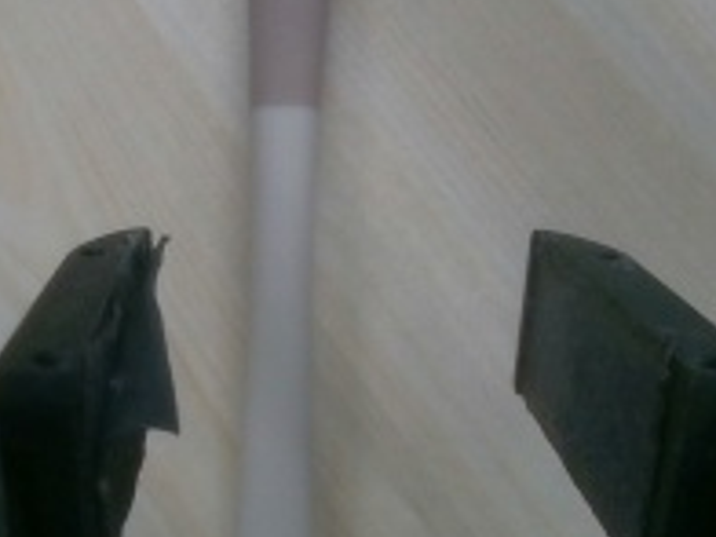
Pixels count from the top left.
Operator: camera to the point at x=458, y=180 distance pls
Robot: about 174 mm
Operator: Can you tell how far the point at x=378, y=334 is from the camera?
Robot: about 166 mm
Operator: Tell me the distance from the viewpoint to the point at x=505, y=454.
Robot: about 164 mm
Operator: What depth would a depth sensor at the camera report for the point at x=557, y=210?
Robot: about 175 mm
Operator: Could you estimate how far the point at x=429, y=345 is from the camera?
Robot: about 167 mm
